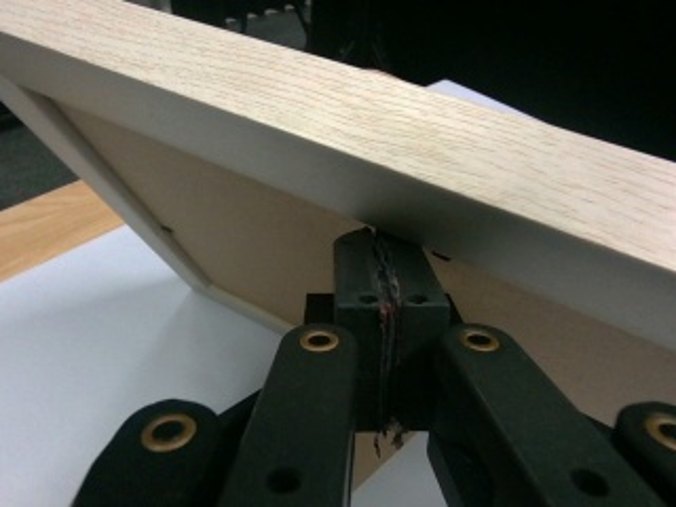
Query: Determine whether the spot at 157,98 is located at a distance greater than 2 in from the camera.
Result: yes
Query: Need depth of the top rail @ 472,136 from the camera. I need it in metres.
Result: Estimated at 0.096 m.
